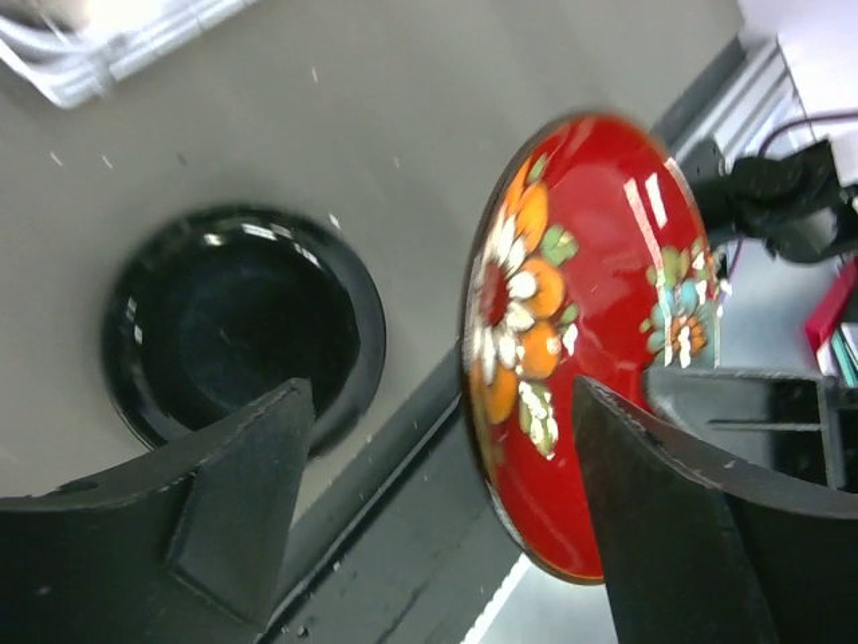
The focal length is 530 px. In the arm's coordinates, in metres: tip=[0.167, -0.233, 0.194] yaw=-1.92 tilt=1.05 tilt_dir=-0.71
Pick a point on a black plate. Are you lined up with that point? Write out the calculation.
Black plate: at (243, 324)
Where the gripper would land if it went straight down: (439, 390)
Gap right in the image ≈ -0.020 m
Gap up in the image ≈ 0.030 m
Image right, in the arm's axes = (cos(yaw), sin(yaw)) = (cos(-1.92), sin(-1.92)) = (-0.342, -0.940)
Image up, in the arm's axes = (-sin(yaw), cos(yaw)) = (0.940, -0.342)
Move = gap right × image right + gap up × image up = -0.020 × (-0.342, -0.940) + 0.030 × (0.940, -0.342) = (0.035, 0.009) m
New position = tip + move = (0.167, -0.233) + (0.035, 0.009) = (0.202, -0.224) m
Length of the move = √(0.035² + 0.009²) = 0.036 m
Lined up (within 0.02 m)? 0.036 ≥ 0.02, so no
